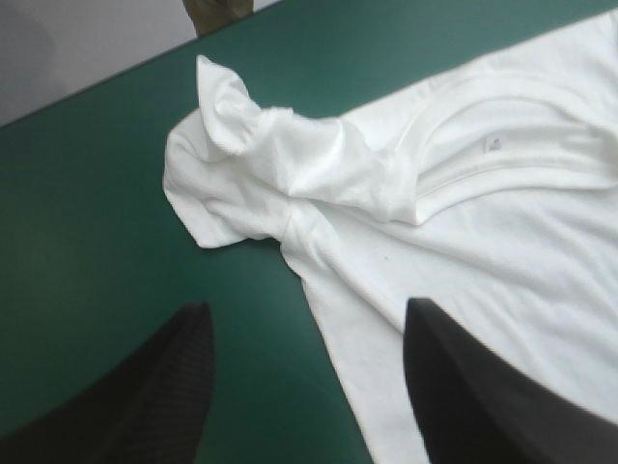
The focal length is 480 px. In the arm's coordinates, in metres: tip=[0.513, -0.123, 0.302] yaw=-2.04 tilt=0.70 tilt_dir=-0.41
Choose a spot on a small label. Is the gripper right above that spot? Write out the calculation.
Small label: pixel (491, 146)
Where the gripper would land: (328, 359)
Error right in the image ≈ 0.132 m
Error up in the image ≈ 0.153 m
Image right, in the arm's axes = (cos(yaw), sin(yaw)) = (cos(-2.04), sin(-2.04)) = (-0.452, -0.892)
Image up, in the arm's axes = (-sin(yaw), cos(yaw)) = (0.892, -0.452)
Move = error right × image right + error up × image up = 0.132 × (-0.452, -0.892) + 0.153 × (0.892, -0.452) = (0.077, -0.187) m
Target = tip + move = (0.513, -0.123) + (0.077, -0.187) = (0.590, -0.310) m
Length of the move = √(0.077² + (-0.187)²) = 0.202 m
Lined up (within 0.02 m)? 0.202 ≥ 0.02, so no
